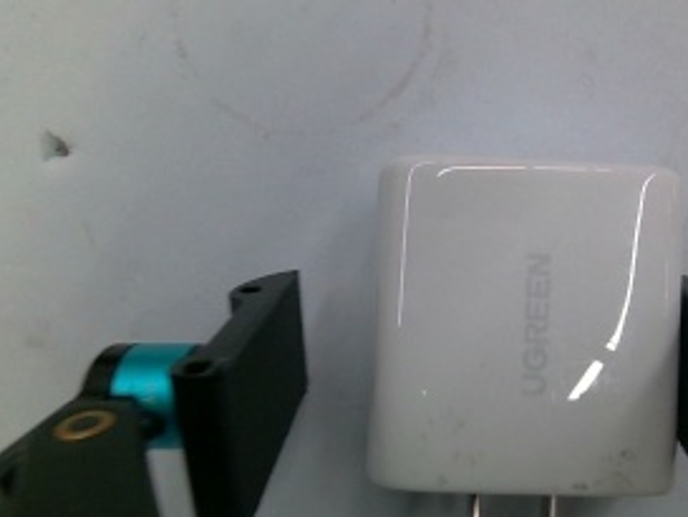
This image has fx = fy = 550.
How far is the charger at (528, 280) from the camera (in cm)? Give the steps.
Real size ~ 4.8 cm
Opposite edges: (519, 492), (534, 162)
Size in the image = sqrt((534 - 519)**2 + (492 - 162)**2) = 330 px
Depth = focal length * real size / size in the image = 550 * 4.8 / 330 = 8.0 cm
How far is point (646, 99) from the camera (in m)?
0.108
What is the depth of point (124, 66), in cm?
10.6
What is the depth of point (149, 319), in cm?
10.4
